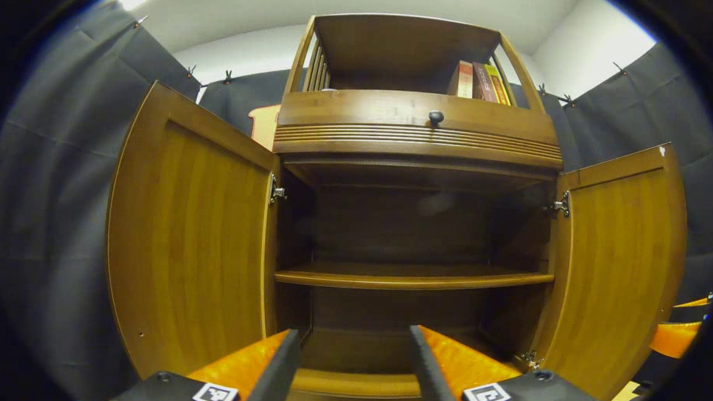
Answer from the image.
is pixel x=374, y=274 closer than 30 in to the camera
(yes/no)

yes

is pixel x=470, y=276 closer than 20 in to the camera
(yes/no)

yes

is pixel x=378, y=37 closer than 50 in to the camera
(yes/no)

yes

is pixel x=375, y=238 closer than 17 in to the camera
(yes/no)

no

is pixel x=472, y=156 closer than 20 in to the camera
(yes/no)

yes

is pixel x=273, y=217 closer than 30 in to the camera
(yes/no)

yes

